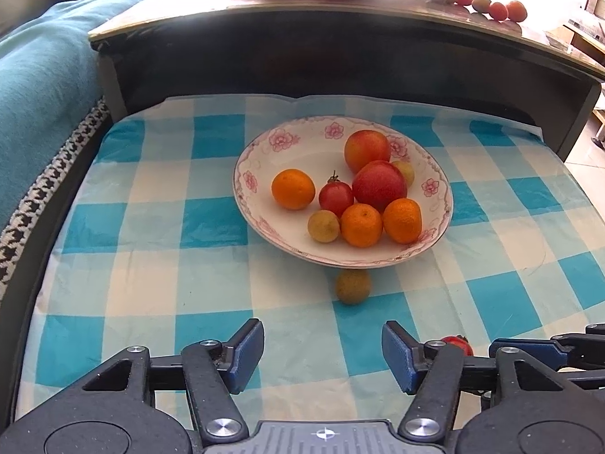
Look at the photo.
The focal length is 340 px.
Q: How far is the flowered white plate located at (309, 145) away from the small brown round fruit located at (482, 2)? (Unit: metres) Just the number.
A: 0.312
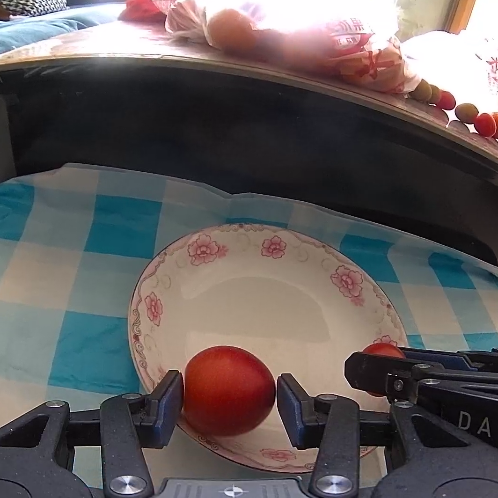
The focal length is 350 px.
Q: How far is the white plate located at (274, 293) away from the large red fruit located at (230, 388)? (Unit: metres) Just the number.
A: 0.136
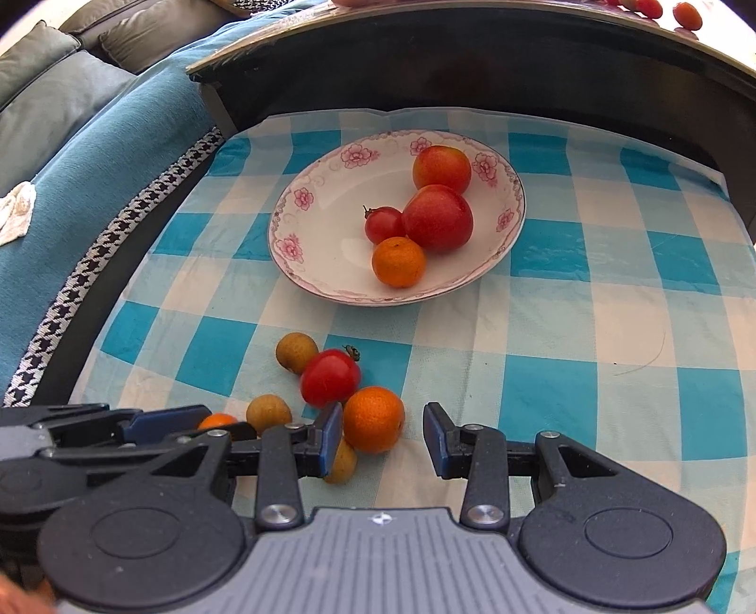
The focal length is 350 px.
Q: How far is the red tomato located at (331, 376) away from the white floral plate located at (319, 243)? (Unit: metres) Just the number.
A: 0.117
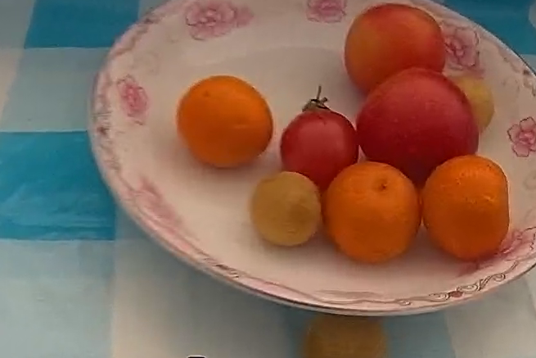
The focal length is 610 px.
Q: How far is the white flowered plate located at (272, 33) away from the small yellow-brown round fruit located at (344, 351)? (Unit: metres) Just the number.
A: 0.162
